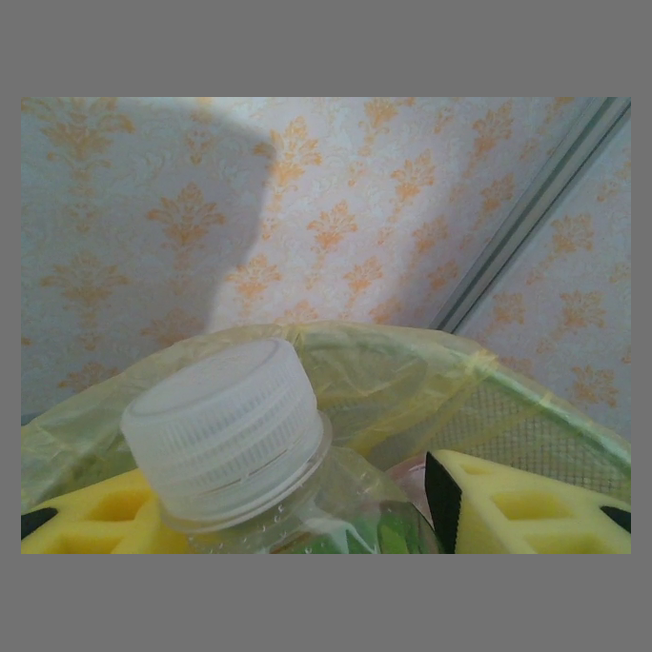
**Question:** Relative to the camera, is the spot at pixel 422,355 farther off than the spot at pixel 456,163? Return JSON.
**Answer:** {"value": false}

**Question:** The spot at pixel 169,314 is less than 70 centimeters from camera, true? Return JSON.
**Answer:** {"value": true}

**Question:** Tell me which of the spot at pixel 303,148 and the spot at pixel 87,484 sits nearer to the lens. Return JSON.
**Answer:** {"value": "spot at pixel 87,484"}

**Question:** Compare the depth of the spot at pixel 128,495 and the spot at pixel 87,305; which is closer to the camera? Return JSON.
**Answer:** {"value": "spot at pixel 128,495"}

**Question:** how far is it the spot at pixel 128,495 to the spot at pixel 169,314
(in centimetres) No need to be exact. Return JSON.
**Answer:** {"value_cm": 31}

